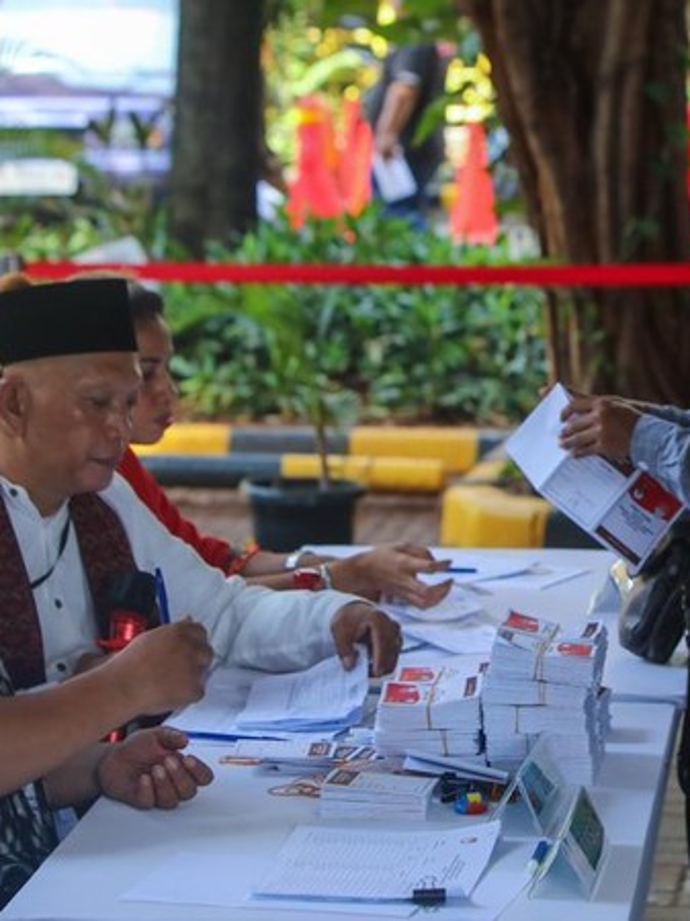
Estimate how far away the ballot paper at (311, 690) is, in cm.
360.6
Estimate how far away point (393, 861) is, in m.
2.854
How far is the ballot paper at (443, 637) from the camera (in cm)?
408.2
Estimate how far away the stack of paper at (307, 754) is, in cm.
330.7
